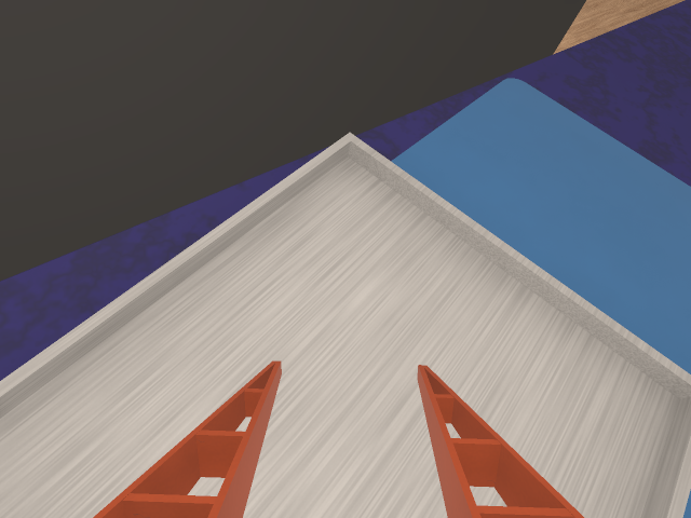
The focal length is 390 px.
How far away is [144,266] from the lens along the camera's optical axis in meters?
0.203

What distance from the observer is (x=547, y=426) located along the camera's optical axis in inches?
7.32

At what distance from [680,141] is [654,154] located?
3.8 cm

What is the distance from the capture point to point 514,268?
0.222 meters

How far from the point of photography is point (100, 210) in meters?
0.639

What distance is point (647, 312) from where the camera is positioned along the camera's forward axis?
0.231 metres

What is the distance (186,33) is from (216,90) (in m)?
0.096

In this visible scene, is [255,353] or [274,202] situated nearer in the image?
[255,353]

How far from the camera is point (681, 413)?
0.637 ft

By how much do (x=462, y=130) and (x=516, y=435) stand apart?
20.9 centimetres

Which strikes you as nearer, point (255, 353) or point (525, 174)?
point (255, 353)

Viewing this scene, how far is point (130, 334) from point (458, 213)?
0.182 m

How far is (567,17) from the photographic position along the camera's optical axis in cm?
109.2

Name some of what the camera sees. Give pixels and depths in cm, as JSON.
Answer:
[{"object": "tray", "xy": [350, 355], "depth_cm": 19.0}]

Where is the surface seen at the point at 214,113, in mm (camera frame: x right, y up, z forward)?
(-209, 232, 628)

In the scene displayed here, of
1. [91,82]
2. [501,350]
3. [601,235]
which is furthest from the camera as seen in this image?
[91,82]

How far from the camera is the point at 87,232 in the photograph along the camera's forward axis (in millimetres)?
657

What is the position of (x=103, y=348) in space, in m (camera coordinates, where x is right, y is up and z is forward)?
(-0.108, -0.040, 0.176)
